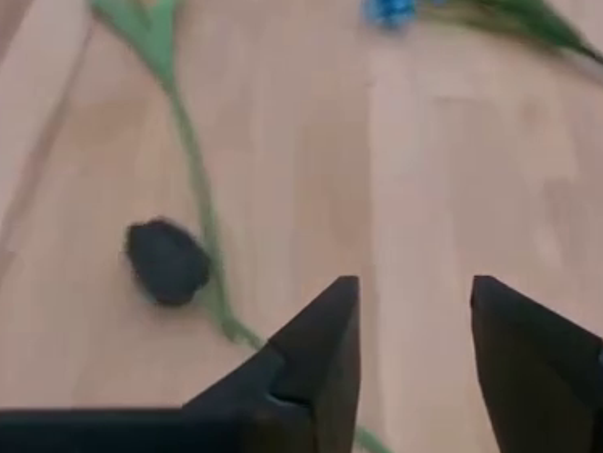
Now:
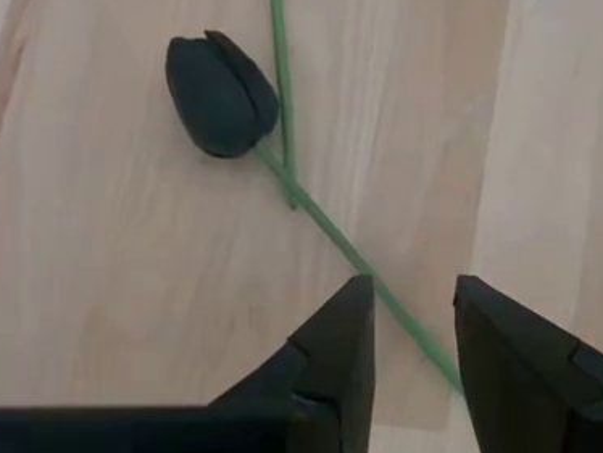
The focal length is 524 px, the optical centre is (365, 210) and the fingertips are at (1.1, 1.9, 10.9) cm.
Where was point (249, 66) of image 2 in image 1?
[187, 236]
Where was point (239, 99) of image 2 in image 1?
[181, 259]
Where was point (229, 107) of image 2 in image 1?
[175, 265]
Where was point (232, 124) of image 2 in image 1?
[178, 278]
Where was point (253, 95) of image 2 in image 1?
[191, 256]
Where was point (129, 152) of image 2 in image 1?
[95, 319]
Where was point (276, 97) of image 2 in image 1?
[208, 256]
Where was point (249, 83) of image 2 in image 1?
[187, 247]
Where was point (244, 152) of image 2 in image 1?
[189, 300]
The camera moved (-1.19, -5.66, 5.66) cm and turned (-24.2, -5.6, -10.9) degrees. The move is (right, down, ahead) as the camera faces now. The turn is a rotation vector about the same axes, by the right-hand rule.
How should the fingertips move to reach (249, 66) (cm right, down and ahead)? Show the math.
In image 1: (187, 236)
Lens distortion: small
Corrected for the turn = (187, 236) rotated by (24.2, 5.6, 10.9) degrees = (251, -24)
Shift in y = -24 − 66 = -90 px
Pixels from centre = -24 − 210 = -234 px
Depth = (focal length × move down − pixels from centre × move ahead) ÷ shift = (524 × (-5.66) − (-234) × 5.66) ÷ (-90) = (-2965.84 − (-1324.44)) ÷ (-90) = -1641.4 ÷ (-90) = 18.2 cm
Right of the camera = (x − centre x) × depth ÷ focal length = (249 − 365) × 18.2 ÷ 524 = -4.0 cm
Down from the camera = (y − centre y) × depth ÷ focal length = (66 − 210) × 18.2 ÷ 524 = -5.0 cm
From the fingertips = (right, down, depth) − fingertips = (-4.0, -5.0, 18.2) − (1.1, 1.9, 10.9) = (-5.1, -6.9, 7.3) cm
If I closed now, would that point be between the fingertips? no
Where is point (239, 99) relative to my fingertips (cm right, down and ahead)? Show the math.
In image 1: (181, 259)
Lens distortion: small
Corrected for the turn = (181, 259) rotated by (24.2, 5.6, 10.9) degrees = (243, 1)
Shift in y = 1 − 99 = -98 px
Pixels from centre = 1 − 210 = -209 px
Depth = (focal length × move down − pixels from centre × move ahead) ÷ shift = (524 × (-5.66) − (-209) × 5.66) ÷ (-98) = (-2965.84 − (-1182.94)) ÷ (-98) = -1782.9 ÷ (-98) = 18.2 cm
Right of the camera = (x − centre x) × depth ÷ focal length = (239 − 365) × 18.2 ÷ 524 = -4.4 cm
Down from the camera = (y − centre y) × depth ÷ focal length = (99 − 210) × 18.2 ÷ 524 = -3.9 cm
From the fingertips = (right, down, depth) − fingertips = (-4.4, -3.9, 18.2) − (1.1, 1.9, 10.9) = (-5.5, -5.8, 7.3) cm
If I closed now, would that point be between the fingertips? no
